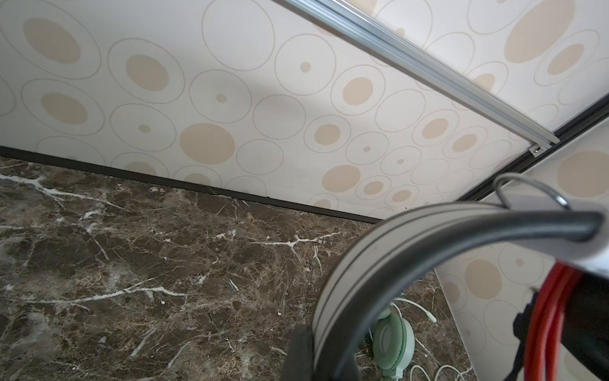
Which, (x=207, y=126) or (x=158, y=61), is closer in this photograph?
(x=158, y=61)

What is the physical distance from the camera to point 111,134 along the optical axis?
0.499 metres

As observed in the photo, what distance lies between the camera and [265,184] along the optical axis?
2.188 ft

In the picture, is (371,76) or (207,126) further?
(207,126)

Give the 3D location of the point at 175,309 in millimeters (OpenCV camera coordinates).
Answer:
(-213, 185, 448)

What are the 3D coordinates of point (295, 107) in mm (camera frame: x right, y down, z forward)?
(-15, -149, 505)

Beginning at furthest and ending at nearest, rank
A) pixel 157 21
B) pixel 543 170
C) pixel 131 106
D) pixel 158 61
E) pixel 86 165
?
1. pixel 543 170
2. pixel 86 165
3. pixel 131 106
4. pixel 158 61
5. pixel 157 21

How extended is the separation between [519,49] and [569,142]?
1.122ft

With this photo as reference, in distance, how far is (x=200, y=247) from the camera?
0.523 meters

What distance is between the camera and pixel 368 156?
0.636 meters

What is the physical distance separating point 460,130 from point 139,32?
637 millimetres

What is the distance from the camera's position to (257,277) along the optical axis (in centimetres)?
54.3

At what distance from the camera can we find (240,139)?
550 millimetres

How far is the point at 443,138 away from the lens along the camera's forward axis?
0.612 meters

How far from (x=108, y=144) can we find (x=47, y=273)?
22.4 centimetres

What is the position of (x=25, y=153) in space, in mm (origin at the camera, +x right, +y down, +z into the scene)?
(-490, -61, 488)

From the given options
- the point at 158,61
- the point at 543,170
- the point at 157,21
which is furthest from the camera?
the point at 543,170

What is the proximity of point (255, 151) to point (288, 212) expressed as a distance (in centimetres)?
17.4

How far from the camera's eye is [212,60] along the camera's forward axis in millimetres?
420

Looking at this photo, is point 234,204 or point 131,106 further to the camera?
point 234,204

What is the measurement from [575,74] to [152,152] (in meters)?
0.868

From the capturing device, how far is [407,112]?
1.774 ft

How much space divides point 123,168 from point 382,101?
21.21 inches
